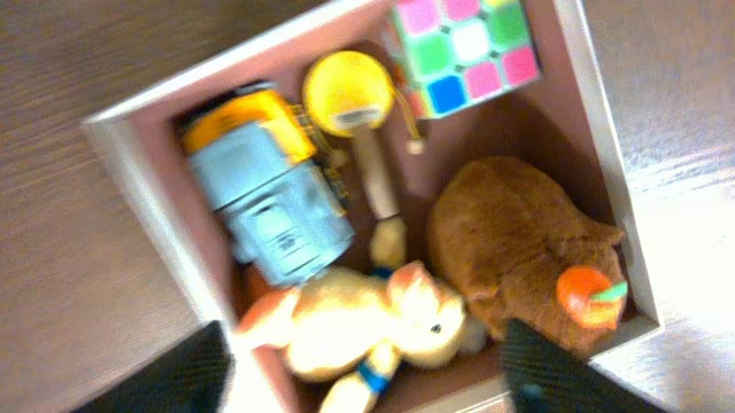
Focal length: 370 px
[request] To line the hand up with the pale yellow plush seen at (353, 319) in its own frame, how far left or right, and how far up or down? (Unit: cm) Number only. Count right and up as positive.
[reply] [-0.8, -7.0]
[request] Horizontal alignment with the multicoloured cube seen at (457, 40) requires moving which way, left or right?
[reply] right
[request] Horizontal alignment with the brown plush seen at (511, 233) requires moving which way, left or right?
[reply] right
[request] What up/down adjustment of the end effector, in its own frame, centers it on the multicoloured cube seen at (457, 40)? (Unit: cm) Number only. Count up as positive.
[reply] 6.6
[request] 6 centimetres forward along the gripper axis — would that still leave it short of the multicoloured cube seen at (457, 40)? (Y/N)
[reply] Y.
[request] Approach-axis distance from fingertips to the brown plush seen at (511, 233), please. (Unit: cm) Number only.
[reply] 7.4
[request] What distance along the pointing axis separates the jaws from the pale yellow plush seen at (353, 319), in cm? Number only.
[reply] 8.3
